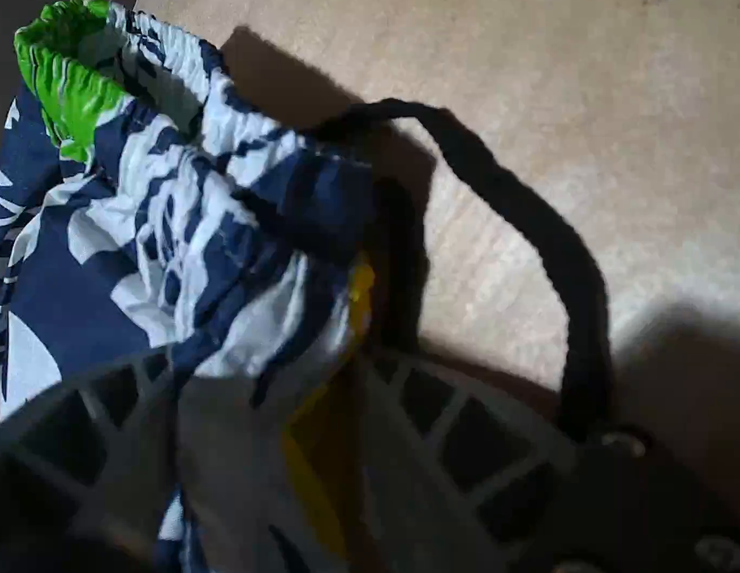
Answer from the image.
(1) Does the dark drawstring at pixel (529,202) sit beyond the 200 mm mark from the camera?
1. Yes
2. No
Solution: 2. No
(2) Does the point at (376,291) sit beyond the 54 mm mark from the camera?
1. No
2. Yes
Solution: 2. Yes
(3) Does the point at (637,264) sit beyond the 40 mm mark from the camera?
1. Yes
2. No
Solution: 1. Yes
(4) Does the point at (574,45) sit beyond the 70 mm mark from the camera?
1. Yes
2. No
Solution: 1. Yes
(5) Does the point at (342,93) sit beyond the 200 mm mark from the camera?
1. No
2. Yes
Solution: 1. No
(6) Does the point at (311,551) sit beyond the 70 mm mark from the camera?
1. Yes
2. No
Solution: 1. Yes
